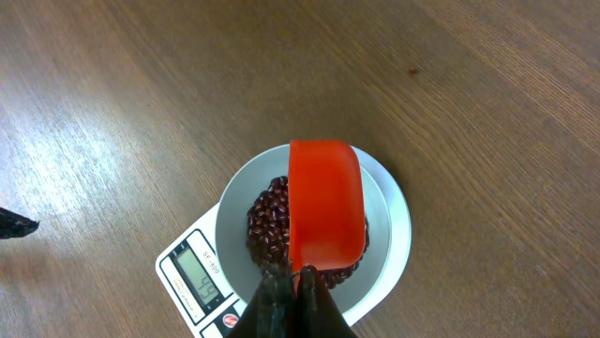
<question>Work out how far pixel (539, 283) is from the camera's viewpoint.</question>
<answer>0.247 m.</answer>
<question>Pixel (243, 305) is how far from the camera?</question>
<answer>0.261 m.</answer>
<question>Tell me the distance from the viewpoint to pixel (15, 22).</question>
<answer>0.422 m.</answer>
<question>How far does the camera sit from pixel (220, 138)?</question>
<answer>0.325 m.</answer>
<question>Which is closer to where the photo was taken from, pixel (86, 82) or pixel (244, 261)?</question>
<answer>Pixel (244, 261).</answer>
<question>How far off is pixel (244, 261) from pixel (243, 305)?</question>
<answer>0.056 m.</answer>
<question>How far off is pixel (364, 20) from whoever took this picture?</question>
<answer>0.331 m.</answer>
